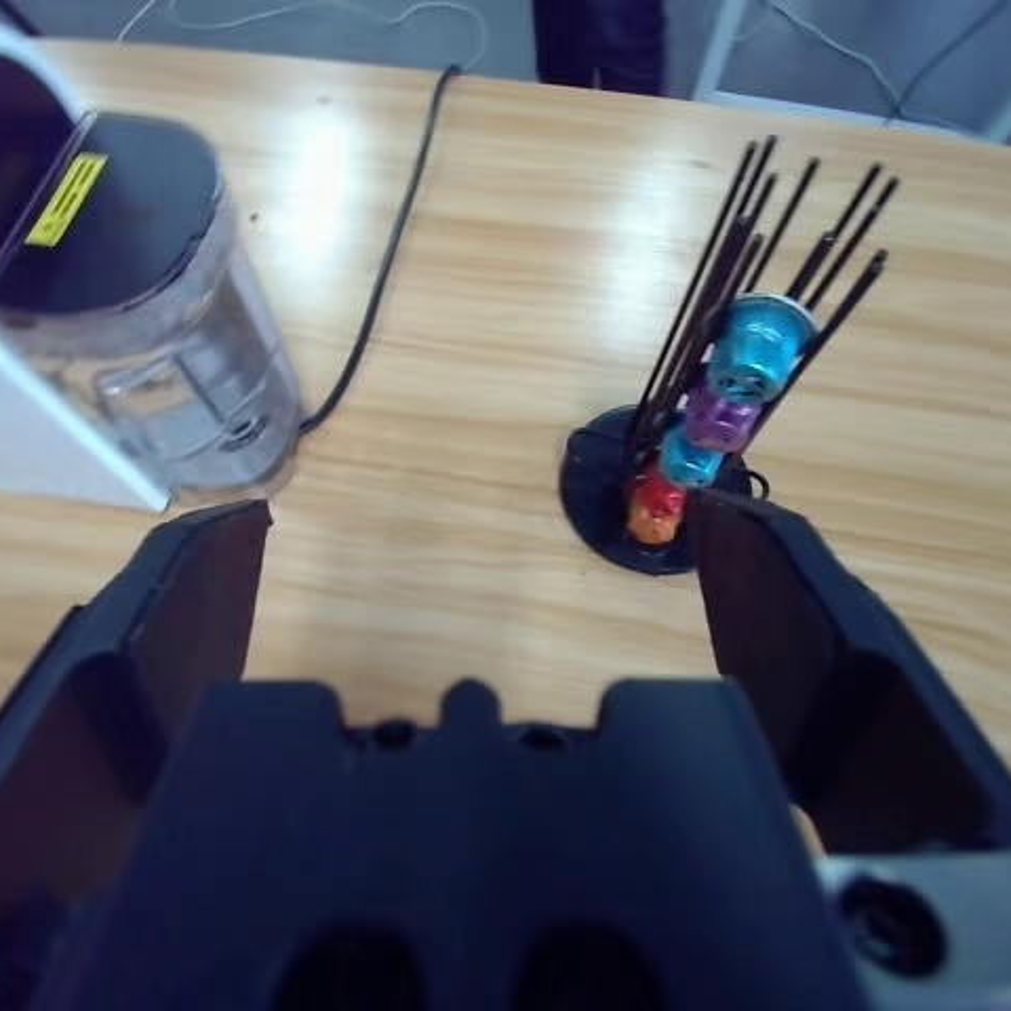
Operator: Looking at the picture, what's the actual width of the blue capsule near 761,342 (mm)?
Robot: approx. 26 mm
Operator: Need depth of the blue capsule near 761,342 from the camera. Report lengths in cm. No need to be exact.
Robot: approx. 21 cm
